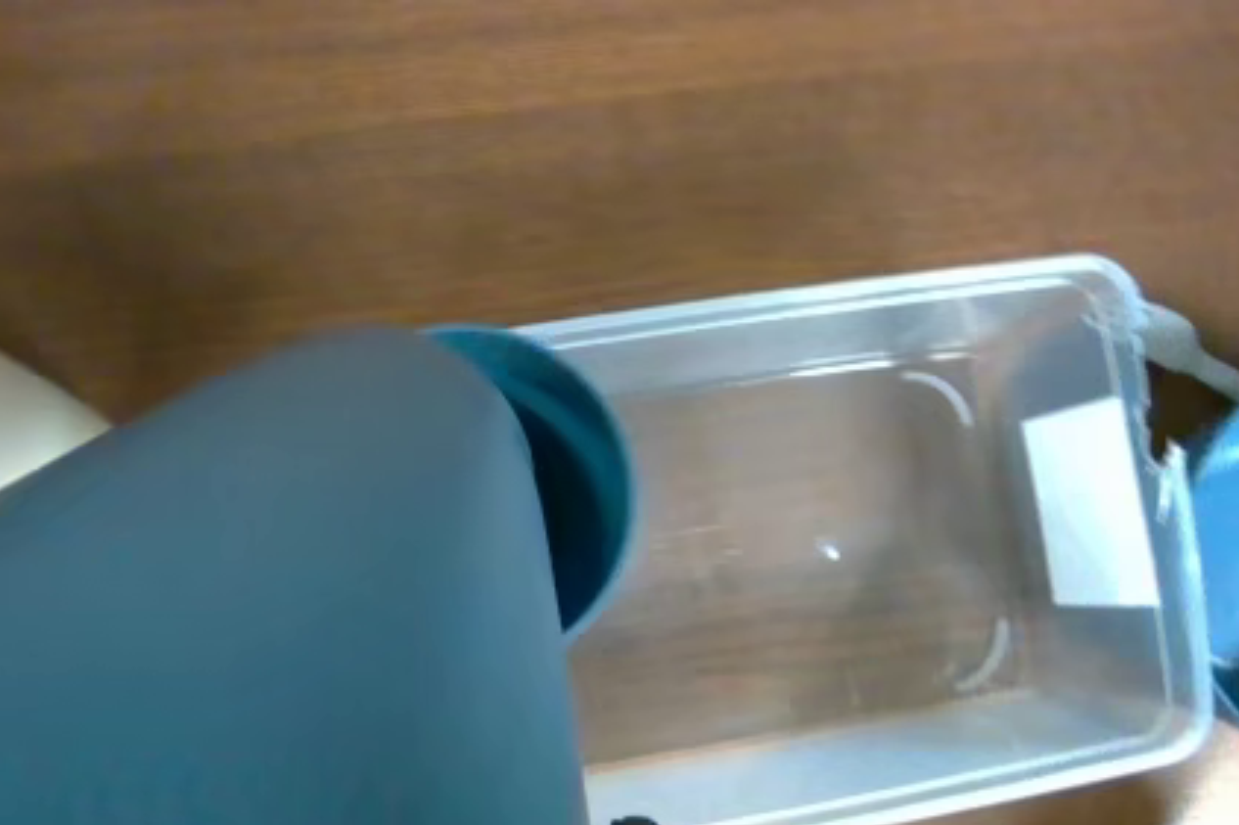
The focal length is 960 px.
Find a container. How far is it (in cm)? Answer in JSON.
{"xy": [899, 644], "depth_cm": 42.9}
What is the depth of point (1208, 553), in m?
0.442
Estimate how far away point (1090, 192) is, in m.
0.451
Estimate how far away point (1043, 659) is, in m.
0.428
